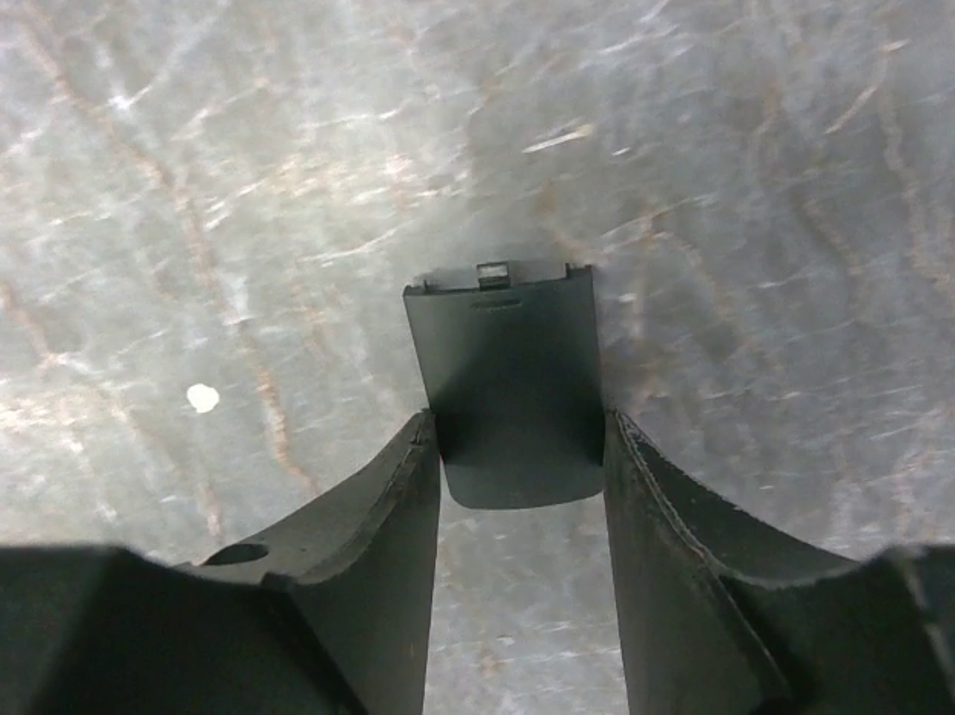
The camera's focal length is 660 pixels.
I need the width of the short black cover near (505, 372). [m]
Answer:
0.038 metres
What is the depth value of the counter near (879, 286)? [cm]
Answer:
13.3 centimetres
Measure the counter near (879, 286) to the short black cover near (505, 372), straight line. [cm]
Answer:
7.8 centimetres
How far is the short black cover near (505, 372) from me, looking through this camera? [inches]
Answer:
5.5 inches
